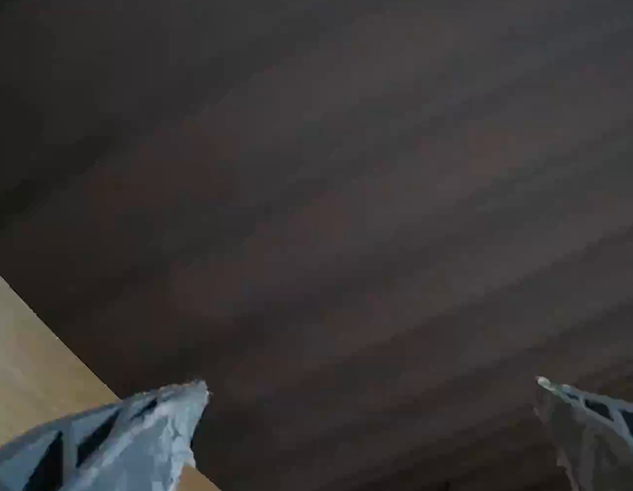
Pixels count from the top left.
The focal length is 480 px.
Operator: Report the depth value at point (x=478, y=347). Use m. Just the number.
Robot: 0.993
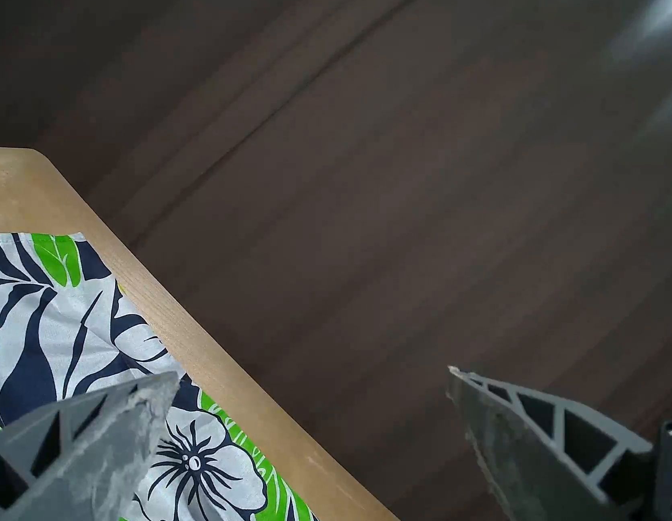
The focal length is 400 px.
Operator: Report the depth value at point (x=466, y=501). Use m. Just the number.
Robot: 1.153
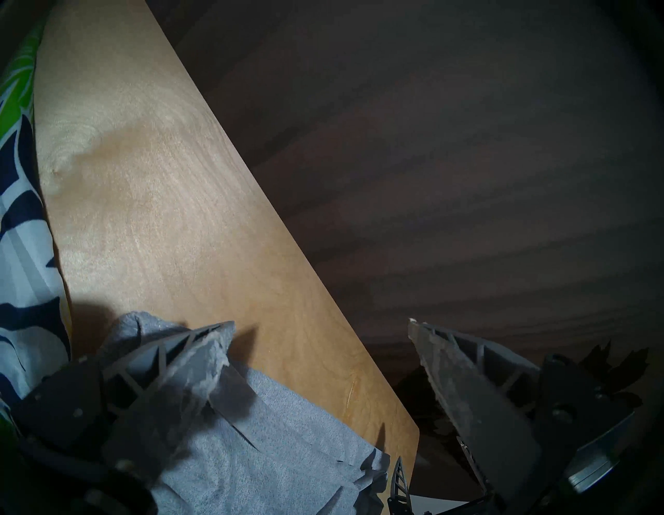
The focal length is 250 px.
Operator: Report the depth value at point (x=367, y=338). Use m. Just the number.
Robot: 1.246
